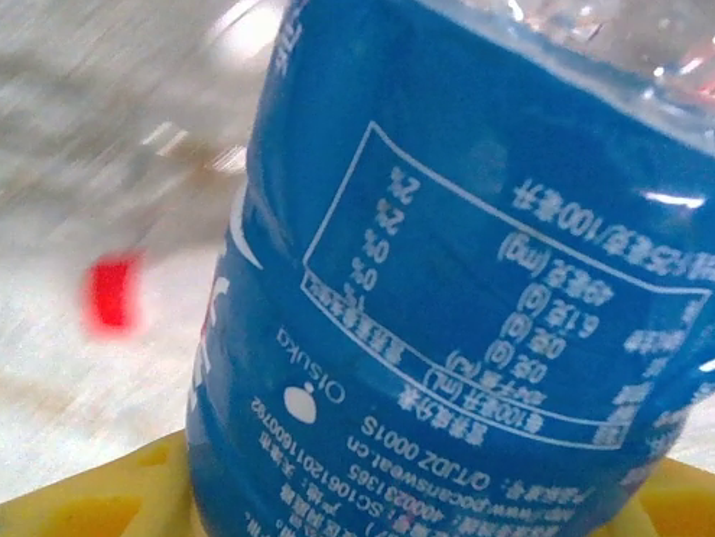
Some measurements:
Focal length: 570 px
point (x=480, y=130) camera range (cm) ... 5.1
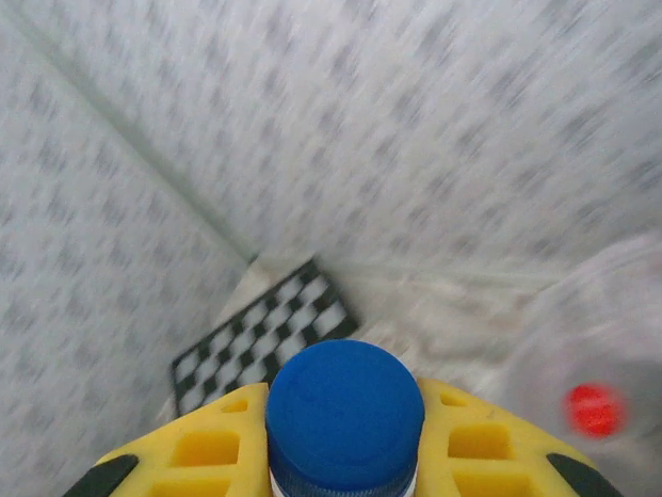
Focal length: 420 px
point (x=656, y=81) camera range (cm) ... 36.4
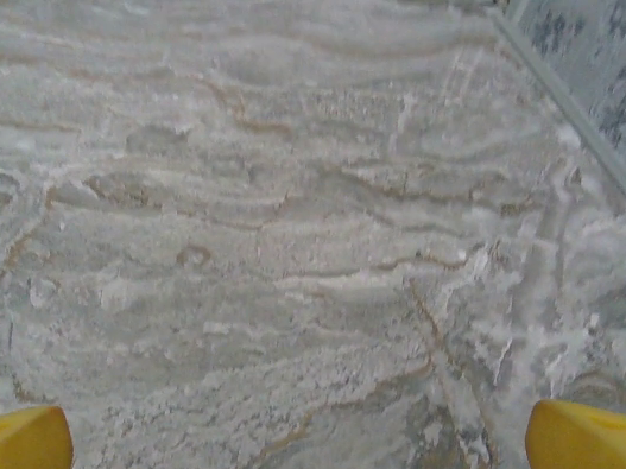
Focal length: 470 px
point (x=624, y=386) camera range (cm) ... 19.2
